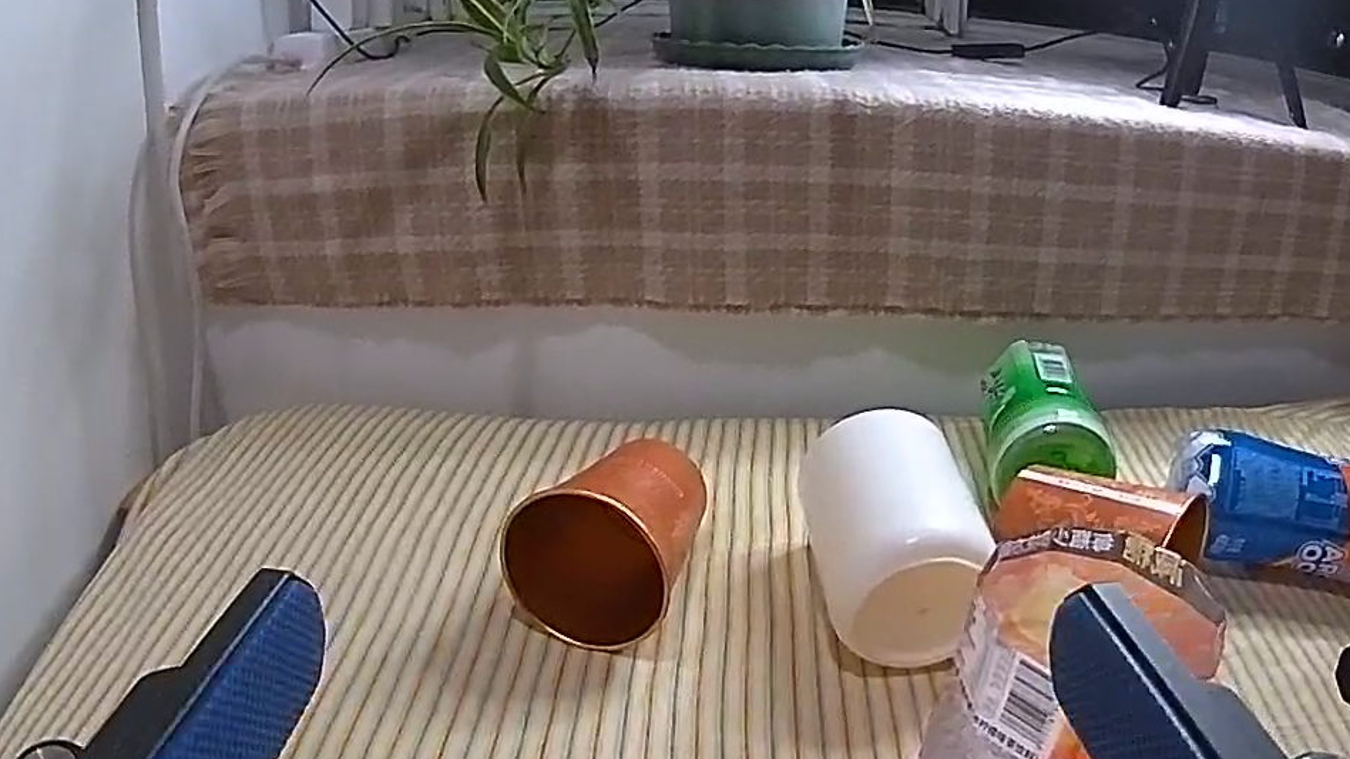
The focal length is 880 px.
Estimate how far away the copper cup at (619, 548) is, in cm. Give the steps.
True size ≈ 9.2 cm
Edge pixels: (516, 605), (707, 501)
Size in pixels = √((707 - 516)² + (605 - 501)²) = 217 px
Depth = focal length × true size / size in pixels = 880 × 9.2 / 217 = 37.3 cm
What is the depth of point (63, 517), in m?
0.39
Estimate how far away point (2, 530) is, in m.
0.33
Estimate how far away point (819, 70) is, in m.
0.54
